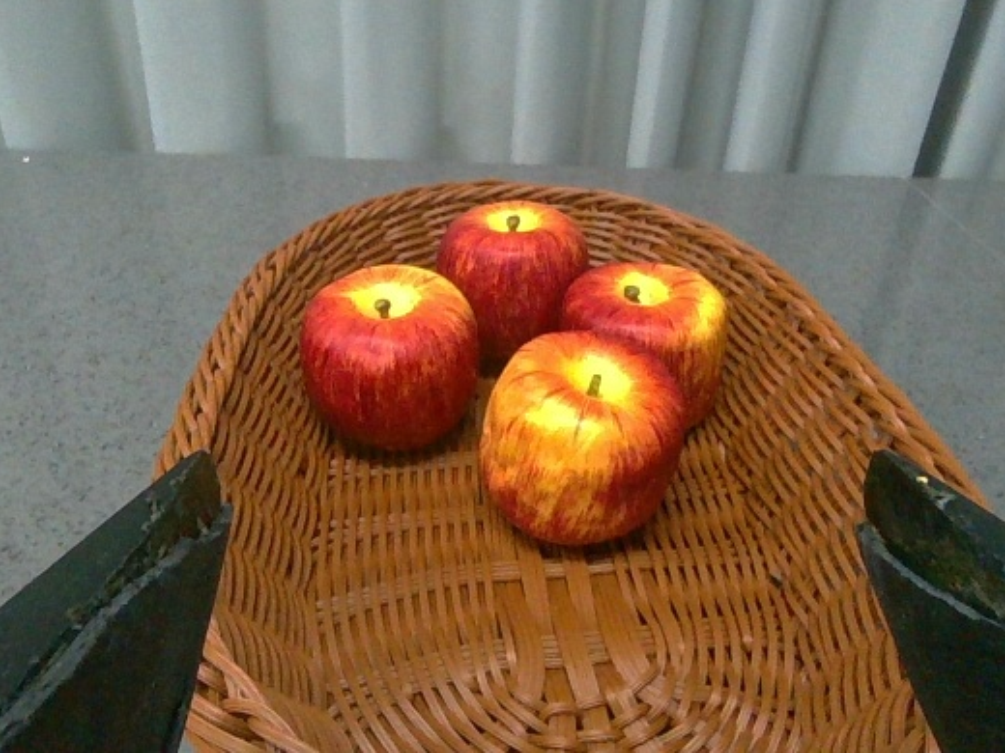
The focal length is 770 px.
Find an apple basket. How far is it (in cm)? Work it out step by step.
Location: (389, 616)
Edge pixels: (157, 467), (961, 467)
Span in the image = 961 - 157 = 804 px
True span: about 23.8 cm
Distance = focal length * true span / span in the image = 770 * 23.8 / 804 = 22.8 cm
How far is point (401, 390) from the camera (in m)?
0.28
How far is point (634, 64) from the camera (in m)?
0.64
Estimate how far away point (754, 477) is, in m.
0.30
